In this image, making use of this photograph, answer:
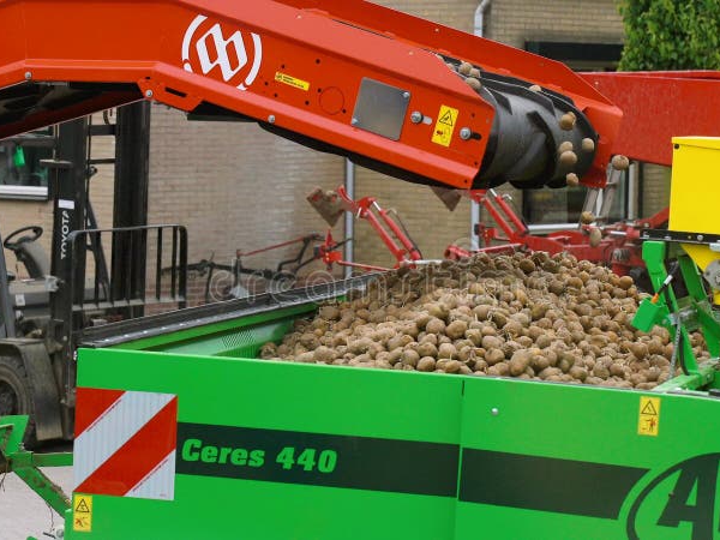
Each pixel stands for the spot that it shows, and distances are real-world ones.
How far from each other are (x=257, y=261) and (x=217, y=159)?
1.28 metres

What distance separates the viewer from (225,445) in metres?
4.15

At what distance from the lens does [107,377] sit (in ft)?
13.9

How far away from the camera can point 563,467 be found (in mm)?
3839

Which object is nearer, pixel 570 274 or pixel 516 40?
pixel 570 274

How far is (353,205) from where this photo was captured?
1357 cm

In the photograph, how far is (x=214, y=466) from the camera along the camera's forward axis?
4.16m

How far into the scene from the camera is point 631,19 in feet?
48.0

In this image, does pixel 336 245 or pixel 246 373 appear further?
pixel 336 245

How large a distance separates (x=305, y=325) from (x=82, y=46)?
146cm

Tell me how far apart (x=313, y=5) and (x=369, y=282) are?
131cm

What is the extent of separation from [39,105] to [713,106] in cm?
518

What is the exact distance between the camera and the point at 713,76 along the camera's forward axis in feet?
32.4

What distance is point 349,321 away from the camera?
547 cm

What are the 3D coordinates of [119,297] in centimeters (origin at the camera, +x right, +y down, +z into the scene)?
(-173, 19, 1053)

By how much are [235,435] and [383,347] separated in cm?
93

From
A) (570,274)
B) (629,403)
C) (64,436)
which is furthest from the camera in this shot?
(64,436)

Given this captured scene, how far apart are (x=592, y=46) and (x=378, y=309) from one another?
12263 mm

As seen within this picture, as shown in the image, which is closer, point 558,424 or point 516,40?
point 558,424

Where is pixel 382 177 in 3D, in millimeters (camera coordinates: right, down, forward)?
(268, -1120, 17561)

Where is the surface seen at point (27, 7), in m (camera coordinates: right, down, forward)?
(-1.10, -0.87, 4.85)

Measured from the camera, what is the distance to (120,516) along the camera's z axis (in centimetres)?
427

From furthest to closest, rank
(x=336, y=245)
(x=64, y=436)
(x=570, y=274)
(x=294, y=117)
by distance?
(x=336, y=245)
(x=64, y=436)
(x=570, y=274)
(x=294, y=117)
